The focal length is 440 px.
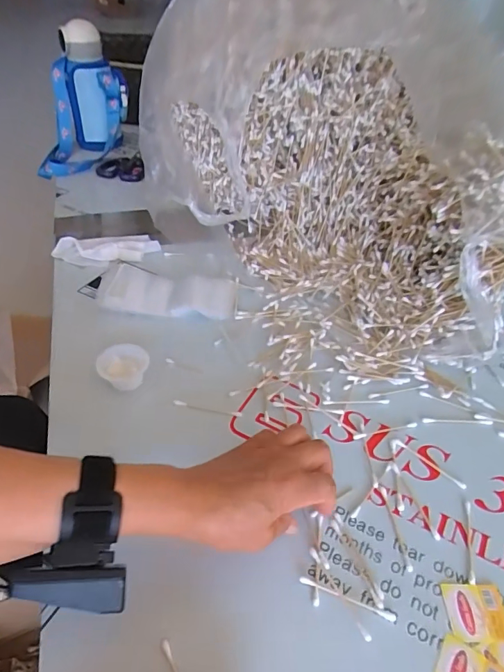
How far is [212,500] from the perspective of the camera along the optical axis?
28.5cm

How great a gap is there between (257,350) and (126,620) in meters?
0.301

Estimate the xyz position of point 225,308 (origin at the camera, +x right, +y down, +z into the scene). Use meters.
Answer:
(-0.035, -0.033, 0.561)

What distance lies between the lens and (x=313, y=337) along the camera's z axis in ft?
1.720

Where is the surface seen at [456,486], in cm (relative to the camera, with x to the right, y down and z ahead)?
(18.8, 14.1, 40.2)

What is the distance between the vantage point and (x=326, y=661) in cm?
29.6

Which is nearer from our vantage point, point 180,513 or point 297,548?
point 180,513

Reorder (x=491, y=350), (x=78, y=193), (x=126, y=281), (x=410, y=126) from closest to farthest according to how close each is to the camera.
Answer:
(x=491, y=350) → (x=126, y=281) → (x=410, y=126) → (x=78, y=193)

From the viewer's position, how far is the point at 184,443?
1.417 feet

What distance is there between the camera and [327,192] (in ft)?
2.265

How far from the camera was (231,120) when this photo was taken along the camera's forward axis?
0.653m

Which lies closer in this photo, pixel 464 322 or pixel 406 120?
pixel 464 322

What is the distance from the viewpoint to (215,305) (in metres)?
0.562

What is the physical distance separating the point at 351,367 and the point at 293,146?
35.1 centimetres

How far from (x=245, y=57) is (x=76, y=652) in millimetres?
685

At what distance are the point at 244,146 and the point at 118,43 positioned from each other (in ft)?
1.713

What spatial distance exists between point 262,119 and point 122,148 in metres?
0.422

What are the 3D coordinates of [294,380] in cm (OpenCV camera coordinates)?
(4.5, 4.9, 47.4)

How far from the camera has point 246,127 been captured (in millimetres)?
648

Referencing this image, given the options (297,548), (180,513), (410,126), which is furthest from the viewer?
(410,126)

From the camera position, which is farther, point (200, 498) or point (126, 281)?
point (126, 281)

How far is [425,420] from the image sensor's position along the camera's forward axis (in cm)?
45.7

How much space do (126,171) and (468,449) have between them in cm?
74.7
